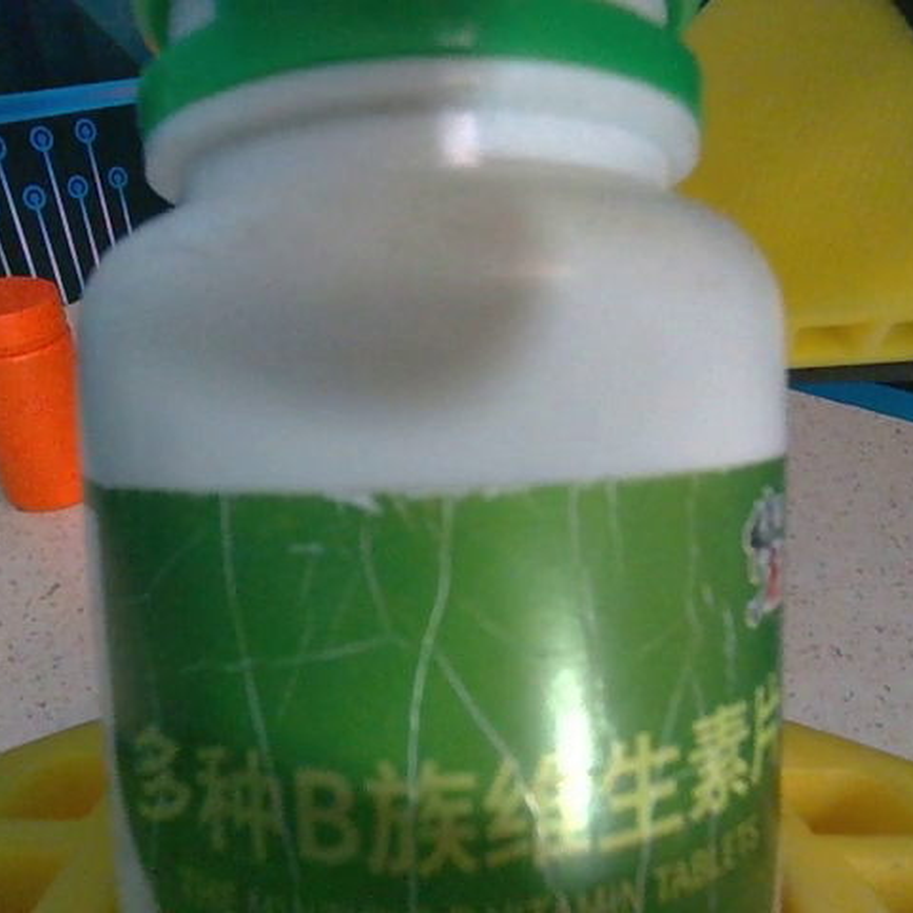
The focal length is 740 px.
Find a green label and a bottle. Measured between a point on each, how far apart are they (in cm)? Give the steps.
Green label: at (489, 702), depth ≈ 4.5 cm
Bottle: at (434, 394), depth ≈ 4.4 cm
Gap across the image ≈ 1.9 cm
Depth gap = 4.5 - 4.4 = 0.1 cm
Total distance = √(gap across the image² + depth gap²) = √(1.9² + 0.1²) = 1.9 cm
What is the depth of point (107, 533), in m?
0.05
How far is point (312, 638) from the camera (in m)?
0.04
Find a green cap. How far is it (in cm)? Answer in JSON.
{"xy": [255, 38], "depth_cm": 4.7}
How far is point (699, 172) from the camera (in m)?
0.09
